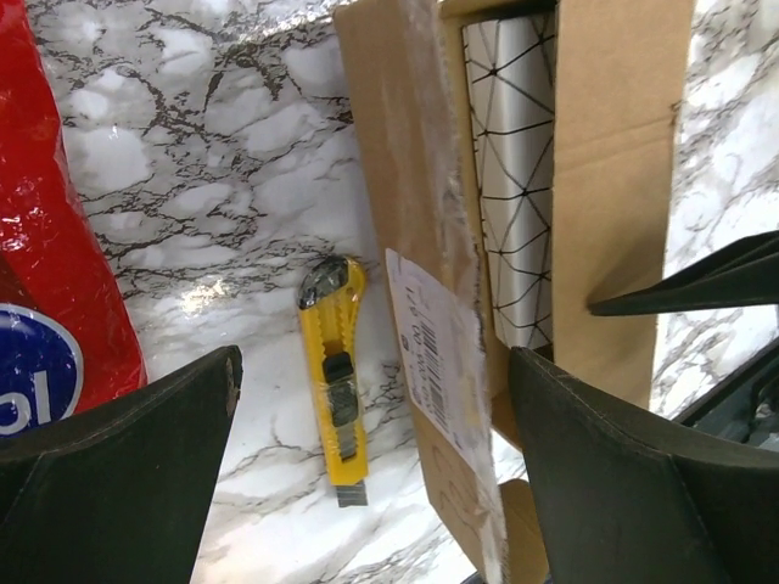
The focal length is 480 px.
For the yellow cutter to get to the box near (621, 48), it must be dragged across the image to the right.
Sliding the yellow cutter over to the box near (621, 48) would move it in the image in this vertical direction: up.
